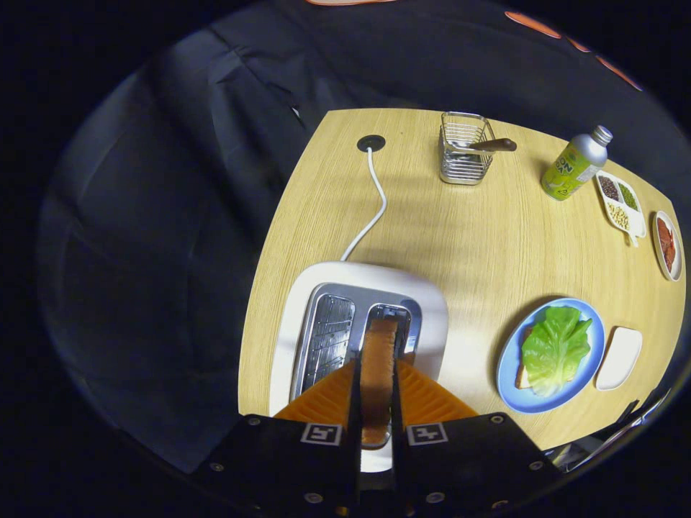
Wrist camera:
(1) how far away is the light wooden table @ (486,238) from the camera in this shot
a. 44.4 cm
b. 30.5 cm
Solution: b
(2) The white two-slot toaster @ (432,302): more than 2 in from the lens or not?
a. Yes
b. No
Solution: a
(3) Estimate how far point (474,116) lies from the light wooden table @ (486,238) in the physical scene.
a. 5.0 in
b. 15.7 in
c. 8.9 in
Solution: c
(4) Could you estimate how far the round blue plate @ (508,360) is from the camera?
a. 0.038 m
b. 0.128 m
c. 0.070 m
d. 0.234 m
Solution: d
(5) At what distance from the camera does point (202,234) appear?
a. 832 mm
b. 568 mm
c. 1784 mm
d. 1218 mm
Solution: b
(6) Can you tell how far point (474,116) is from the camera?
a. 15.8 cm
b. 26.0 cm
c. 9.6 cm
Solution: b
